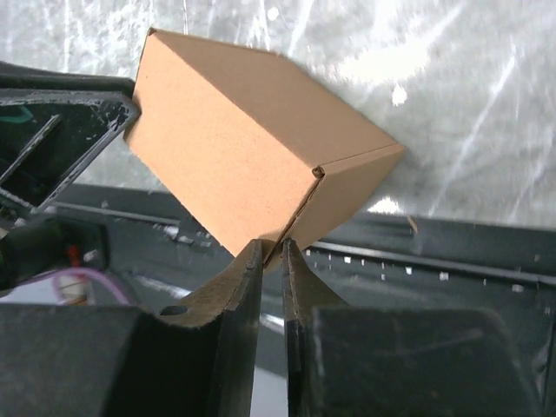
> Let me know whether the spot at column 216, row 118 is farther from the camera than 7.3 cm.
Yep.
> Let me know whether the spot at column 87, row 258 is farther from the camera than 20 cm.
Yep.
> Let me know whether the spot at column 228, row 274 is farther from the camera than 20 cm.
Nope.
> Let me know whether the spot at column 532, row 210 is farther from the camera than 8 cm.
Yep.
